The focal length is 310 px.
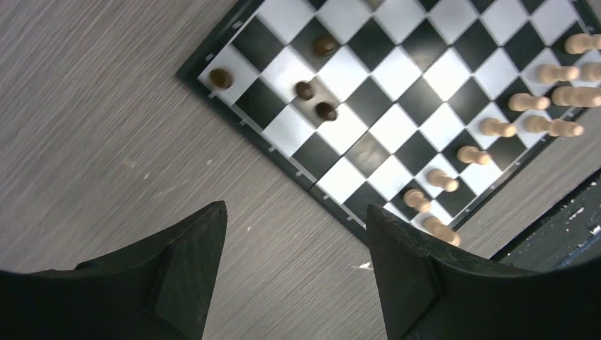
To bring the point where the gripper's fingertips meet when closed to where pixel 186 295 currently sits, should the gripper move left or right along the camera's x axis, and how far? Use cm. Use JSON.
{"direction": "left", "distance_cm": 3.4}

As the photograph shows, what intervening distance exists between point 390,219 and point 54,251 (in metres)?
0.307

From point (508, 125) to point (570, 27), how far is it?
103mm

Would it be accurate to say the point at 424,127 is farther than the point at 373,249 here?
Yes

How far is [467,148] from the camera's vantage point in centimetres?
27.1

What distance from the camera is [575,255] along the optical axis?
0.345 meters

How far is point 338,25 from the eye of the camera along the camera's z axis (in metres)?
0.235

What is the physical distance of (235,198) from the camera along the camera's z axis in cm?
28.1

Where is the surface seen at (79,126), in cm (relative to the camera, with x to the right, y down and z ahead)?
(-18.1, -3.6, 24.8)

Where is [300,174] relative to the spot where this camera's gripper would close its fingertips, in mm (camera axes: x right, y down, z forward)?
(4, -15, 116)

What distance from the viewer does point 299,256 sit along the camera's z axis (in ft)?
1.004

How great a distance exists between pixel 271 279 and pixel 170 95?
19.7 centimetres

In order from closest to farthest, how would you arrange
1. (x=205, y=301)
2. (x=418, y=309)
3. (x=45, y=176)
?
(x=418, y=309) < (x=205, y=301) < (x=45, y=176)

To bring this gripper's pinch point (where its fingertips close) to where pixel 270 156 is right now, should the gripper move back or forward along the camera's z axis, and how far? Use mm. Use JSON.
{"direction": "forward", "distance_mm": 109}

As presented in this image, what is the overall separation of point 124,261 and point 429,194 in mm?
268

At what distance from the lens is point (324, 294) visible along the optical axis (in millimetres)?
322

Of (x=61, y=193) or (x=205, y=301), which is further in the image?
(x=61, y=193)

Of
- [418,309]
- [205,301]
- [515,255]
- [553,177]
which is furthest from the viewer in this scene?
[515,255]

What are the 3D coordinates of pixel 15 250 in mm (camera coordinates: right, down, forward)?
(-253, 71, 269)

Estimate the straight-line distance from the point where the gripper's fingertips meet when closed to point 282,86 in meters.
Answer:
0.128

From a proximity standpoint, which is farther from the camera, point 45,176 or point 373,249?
point 45,176

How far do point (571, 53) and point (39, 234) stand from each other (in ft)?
1.610

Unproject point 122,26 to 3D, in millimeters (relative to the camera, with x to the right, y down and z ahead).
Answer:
(-136, -110, 232)

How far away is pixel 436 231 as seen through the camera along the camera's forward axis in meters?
0.275

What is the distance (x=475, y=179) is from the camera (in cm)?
28.7

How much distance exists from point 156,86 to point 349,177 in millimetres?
177

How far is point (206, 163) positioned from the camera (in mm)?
269
